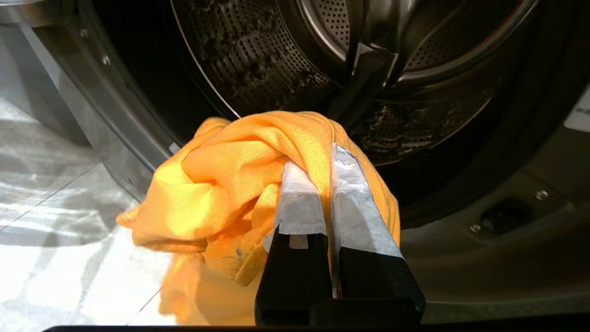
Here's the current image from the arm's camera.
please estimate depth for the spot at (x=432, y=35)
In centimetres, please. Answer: 61.0 cm.
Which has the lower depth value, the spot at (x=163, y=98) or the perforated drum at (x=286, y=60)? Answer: Going with the spot at (x=163, y=98).
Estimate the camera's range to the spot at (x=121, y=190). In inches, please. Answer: It's 28.4 in away.
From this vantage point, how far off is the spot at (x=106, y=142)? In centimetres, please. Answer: The depth is 56.7 cm.
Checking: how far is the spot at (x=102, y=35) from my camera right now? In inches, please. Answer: Looks like 13.6 in.
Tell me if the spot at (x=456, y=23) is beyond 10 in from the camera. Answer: Yep.
